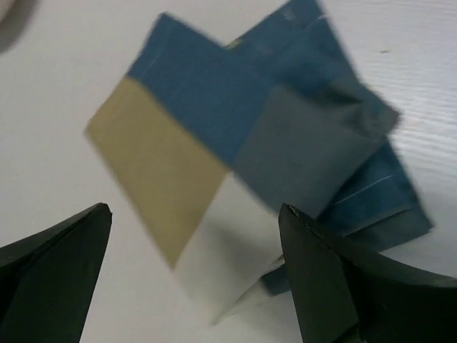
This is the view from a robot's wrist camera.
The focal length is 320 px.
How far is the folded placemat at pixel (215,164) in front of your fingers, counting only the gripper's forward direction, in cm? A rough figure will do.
7 cm
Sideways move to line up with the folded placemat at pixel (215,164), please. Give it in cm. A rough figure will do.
1 cm to the right
